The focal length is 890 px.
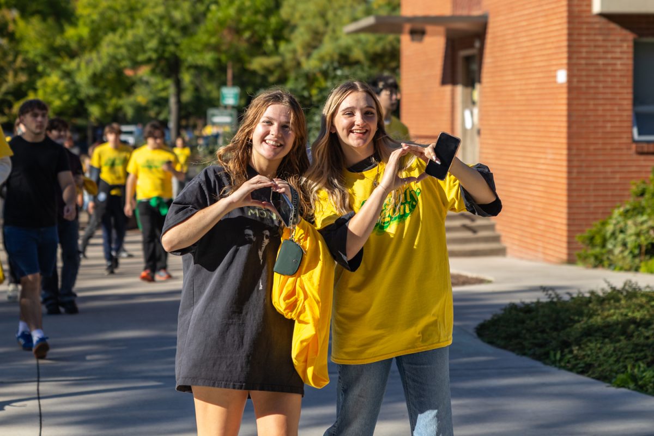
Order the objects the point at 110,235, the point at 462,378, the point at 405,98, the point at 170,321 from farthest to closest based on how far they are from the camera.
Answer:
the point at 405,98 > the point at 110,235 > the point at 170,321 > the point at 462,378

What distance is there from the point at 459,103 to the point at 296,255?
1311 centimetres

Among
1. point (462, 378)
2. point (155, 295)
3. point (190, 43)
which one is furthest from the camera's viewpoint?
point (190, 43)

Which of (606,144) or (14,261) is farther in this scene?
(606,144)

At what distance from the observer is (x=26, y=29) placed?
37.1 meters

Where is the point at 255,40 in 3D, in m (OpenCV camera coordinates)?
(-2.81, -7.03, 35.31)

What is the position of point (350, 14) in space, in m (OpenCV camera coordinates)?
(0.93, -7.95, 35.03)

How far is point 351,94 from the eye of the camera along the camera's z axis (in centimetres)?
342

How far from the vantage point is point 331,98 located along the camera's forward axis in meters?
3.47

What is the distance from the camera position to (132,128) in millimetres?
58156

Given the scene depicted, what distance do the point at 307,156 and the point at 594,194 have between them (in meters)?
9.19

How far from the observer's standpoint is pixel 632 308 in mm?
7383

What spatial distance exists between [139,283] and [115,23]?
26.2 m

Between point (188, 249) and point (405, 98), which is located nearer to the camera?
point (188, 249)

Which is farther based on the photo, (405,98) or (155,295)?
(405,98)

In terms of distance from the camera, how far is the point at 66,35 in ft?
120

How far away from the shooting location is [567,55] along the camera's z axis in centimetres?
1168

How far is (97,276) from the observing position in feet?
38.2

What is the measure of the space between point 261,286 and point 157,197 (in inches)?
305

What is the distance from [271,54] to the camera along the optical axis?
3709cm

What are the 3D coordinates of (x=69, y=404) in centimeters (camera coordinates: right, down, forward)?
(-162, 117, 562)

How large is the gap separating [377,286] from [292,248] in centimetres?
44

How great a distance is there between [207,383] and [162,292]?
7015 millimetres
